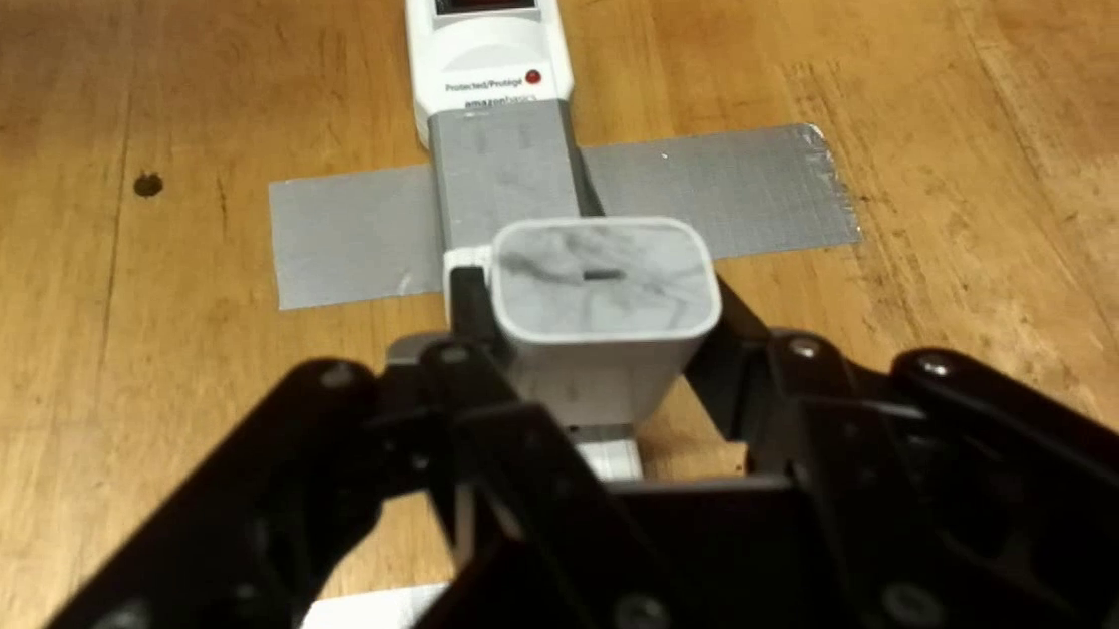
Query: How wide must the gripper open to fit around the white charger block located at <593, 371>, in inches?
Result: 1.6 inches
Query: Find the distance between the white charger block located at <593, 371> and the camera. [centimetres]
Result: It's 14.6 centimetres away.
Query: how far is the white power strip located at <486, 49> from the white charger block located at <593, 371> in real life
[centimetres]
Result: approx 12.6 centimetres
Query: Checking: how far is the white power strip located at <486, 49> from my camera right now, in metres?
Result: 0.232 metres from the camera.
